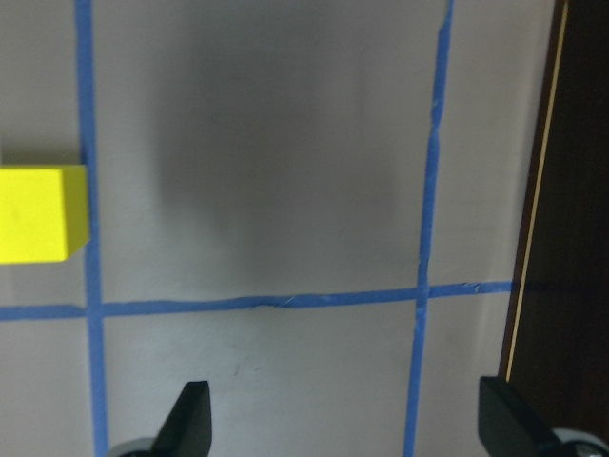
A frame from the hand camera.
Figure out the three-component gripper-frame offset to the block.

Using the gripper's own axes, the move from the fingertips to the block is 15.2 cm to the left, 6.6 cm up and 7.9 cm forward.

